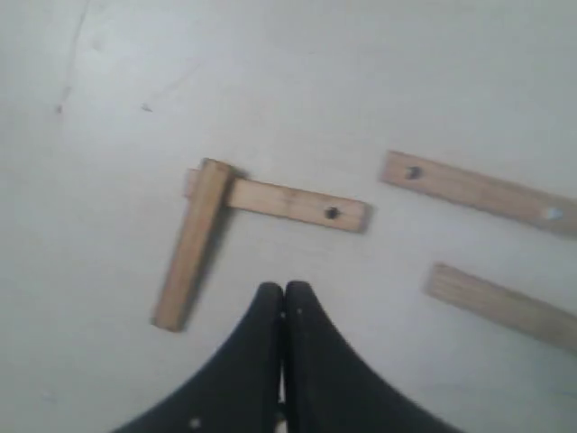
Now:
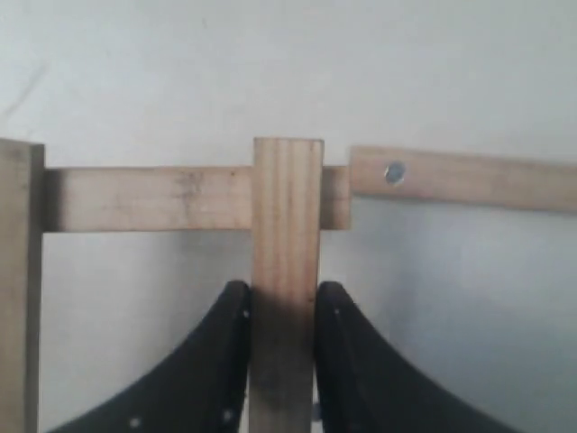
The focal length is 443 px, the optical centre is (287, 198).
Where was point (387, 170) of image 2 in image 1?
[407, 169]
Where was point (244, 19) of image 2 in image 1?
[334, 46]
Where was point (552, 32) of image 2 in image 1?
[551, 95]
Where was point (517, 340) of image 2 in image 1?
[474, 303]
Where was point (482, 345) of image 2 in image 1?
[449, 301]
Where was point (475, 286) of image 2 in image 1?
[453, 261]
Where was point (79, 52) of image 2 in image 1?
[219, 48]
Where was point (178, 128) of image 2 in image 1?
[273, 112]
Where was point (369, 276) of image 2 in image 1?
[381, 238]
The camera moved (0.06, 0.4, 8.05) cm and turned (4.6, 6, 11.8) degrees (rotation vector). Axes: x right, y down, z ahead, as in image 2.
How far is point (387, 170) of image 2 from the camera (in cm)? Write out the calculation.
Match in image 1: (407, 169)
Lens distortion: small
With the camera's turn undone = (407, 169) rotated by (-4.6, -6, -11.8) degrees = (354, 186)
Disparity in x = 354 - 387 = -33 px
Pixels from centre = 354 - 287 = 67 px
Depth = (focal length * move right - pixels from centre * move ahead) / disparity = (443 * 0.06 - 67 * 8.05) / (-33) = (26.58 - 539.35) / (-33) = -512.77 / (-33) = 15.5 cm
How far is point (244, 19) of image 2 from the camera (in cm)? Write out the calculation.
Match in image 1: (334, 46)
Lens distortion: small
With the camera's turn undone = (334, 46) rotated by (-4.6, -6, -11.8) degrees = (260, 83)
Disparity in y = 83 - 19 = 64 px
Pixels from centre = 83 - 198 = -115 px
Depth = (focal length * move down - pixels from centre * move ahead) / disparity = (443 * 0.4 - (-115) * 8.05) / 64 = (177.2 - (-925.75)) / 64 = 1102.95 / 64 = 17.2 cm
